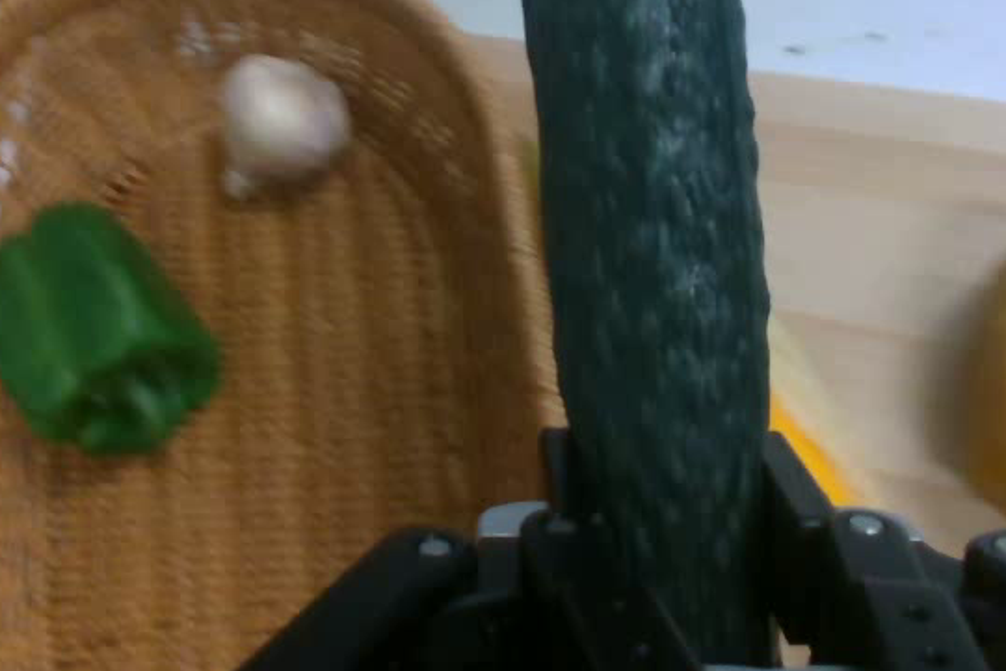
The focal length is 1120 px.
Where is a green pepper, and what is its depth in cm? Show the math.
Location: (99, 350)
Opposite edges: (11, 236), (165, 437)
Span in pixels = √((165 - 11)² + (437 - 236)²) = 253 px
Physical span ≈ 9.6 cm
Distance from the camera = focal length × physical span / span in pixels = 1120 × 9.6 / 253 = 42.5 cm
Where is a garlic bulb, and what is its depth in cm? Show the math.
Location: (285, 112)
Opposite edges: (225, 127), (348, 127)
Span in pixels = 348 - 225 = 123 px
Physical span ≈ 4.8 cm
Distance from the camera = focal length × physical span / span in pixels = 1120 × 4.8 / 123 = 43.7 cm
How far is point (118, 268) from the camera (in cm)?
40.3
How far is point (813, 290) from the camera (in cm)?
39.8
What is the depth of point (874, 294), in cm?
39.4
